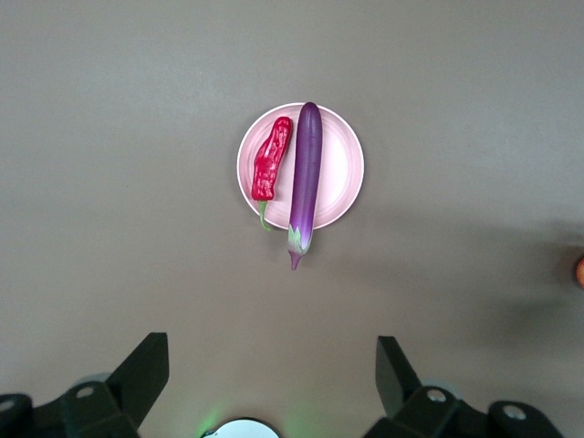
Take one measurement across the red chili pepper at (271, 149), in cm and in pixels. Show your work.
Physical span ≈ 14.2 cm
Edge pixels: (259, 207), (279, 117)
Span in pixels = sqrt((279 - 259)^2 + (207 - 117)^2) = 92 px
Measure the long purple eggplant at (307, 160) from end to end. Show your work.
Physical span ≈ 23.9 cm
Edge pixels: (299, 261), (312, 103)
Span in pixels = sqrt((312 - 299)^2 + (261 - 103)^2) = 159 px
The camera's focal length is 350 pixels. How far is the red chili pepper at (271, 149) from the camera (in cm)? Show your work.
Depth = focal length * physical span / span in pixels = 350 * 14.2 / 92 = 54.0 cm
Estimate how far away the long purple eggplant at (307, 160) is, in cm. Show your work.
Depth = focal length * physical span / span in pixels = 350 * 23.9 / 159 = 52.6 cm
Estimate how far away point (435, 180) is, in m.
0.570
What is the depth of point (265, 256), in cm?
60.9
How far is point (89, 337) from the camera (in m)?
0.655
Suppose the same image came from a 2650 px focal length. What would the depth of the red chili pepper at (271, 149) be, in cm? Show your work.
Depth = focal length * physical span / span in pixels = 2650 * 14.2 / 92 = 409.0 cm
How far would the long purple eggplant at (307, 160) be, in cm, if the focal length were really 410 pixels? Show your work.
Depth = focal length * physical span / span in pixels = 410 * 23.9 / 159 = 61.6 cm
